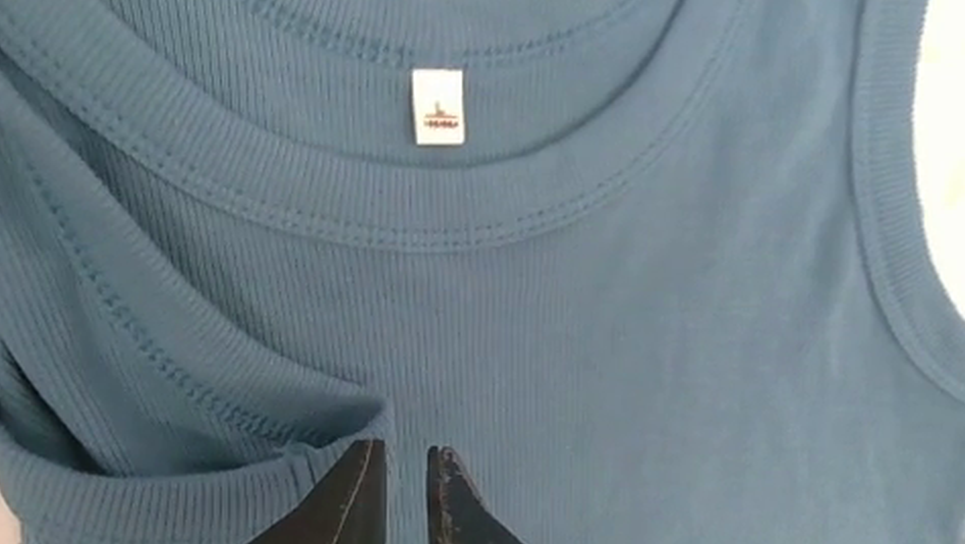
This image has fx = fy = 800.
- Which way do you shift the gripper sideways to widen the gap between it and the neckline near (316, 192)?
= right
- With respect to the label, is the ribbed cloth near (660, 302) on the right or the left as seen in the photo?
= right
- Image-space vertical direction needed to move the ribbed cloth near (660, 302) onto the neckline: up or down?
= up
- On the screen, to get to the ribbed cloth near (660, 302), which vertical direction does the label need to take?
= down
